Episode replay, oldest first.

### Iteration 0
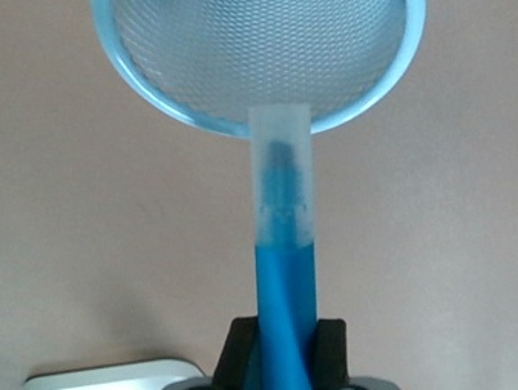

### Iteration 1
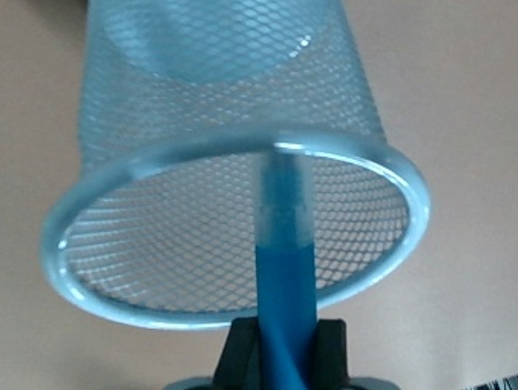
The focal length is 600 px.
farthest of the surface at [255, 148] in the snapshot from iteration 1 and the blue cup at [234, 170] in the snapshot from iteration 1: The blue cup at [234, 170] in the snapshot from iteration 1
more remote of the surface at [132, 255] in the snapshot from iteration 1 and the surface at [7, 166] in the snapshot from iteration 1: The surface at [7, 166] in the snapshot from iteration 1
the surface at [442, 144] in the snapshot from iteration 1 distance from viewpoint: 284 millimetres
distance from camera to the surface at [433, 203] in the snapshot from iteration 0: 372 millimetres
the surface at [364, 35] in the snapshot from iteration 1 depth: 217 millimetres
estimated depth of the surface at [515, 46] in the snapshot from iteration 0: 274 millimetres
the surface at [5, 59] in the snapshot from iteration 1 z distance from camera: 205 millimetres
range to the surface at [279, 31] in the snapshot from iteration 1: 127 millimetres
